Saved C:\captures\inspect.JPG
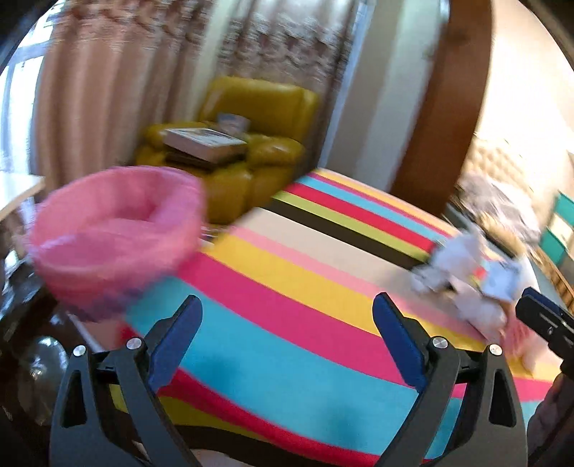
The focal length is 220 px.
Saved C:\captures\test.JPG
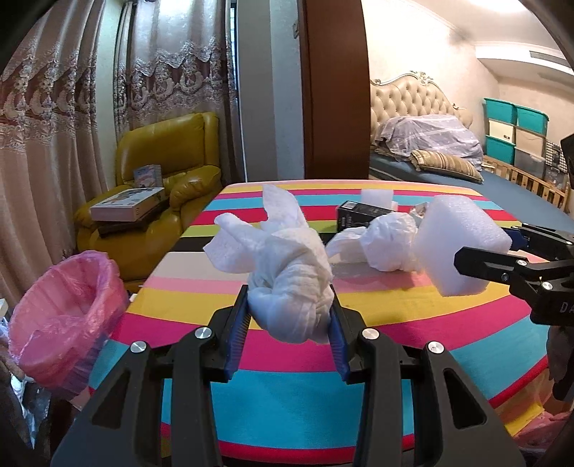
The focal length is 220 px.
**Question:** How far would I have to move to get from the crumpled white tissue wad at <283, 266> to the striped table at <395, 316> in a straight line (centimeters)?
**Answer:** around 15.3 cm

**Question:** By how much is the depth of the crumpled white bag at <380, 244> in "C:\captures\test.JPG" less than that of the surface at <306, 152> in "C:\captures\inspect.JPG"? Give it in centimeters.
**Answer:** 146.6 cm

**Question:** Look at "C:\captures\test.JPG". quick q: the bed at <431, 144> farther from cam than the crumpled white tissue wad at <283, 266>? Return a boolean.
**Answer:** true

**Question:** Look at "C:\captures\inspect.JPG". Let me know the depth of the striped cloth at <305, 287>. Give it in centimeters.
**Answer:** around 21.5 cm

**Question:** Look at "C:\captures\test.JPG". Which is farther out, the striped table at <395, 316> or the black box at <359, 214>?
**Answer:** the black box

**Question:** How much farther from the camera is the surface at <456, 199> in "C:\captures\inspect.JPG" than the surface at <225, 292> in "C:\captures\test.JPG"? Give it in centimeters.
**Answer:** 125.0 cm

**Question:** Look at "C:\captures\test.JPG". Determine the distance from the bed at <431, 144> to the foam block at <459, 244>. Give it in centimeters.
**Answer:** around 193.0 cm

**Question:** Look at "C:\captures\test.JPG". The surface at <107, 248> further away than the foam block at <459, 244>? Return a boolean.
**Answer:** true

